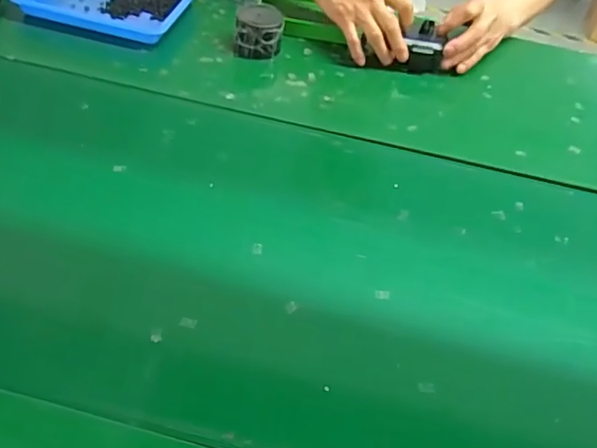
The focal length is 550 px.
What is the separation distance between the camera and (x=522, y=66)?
0.796m

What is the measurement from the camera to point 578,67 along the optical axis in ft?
2.675

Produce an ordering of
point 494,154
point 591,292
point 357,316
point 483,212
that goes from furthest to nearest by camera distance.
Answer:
point 494,154, point 483,212, point 591,292, point 357,316

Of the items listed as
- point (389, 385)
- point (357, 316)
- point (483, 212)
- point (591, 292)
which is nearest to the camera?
point (389, 385)

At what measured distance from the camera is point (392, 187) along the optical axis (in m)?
0.594

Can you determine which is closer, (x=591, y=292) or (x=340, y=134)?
(x=591, y=292)

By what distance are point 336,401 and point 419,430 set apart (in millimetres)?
63

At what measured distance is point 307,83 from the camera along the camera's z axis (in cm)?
71.3

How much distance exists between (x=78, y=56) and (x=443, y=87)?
18.70 inches

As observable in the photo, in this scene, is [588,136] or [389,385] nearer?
[389,385]

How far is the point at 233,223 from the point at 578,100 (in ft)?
1.720

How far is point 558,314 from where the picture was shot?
1.627 feet

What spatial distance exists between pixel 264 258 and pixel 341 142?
0.651 ft

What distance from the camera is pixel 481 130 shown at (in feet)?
2.253

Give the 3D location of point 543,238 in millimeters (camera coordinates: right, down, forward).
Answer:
(250, 15, 569)

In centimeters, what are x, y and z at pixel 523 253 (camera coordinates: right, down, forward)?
(22.2, 2.9, 54.8)

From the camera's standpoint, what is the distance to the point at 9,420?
0.341 meters

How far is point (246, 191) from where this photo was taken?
56.2 centimetres

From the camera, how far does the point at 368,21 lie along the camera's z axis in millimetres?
721

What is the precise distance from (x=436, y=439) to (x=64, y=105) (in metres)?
0.505

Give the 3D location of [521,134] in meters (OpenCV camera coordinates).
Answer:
(0.275, -0.109, 0.691)

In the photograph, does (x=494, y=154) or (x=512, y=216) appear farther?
(x=494, y=154)

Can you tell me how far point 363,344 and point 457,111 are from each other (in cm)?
38.6
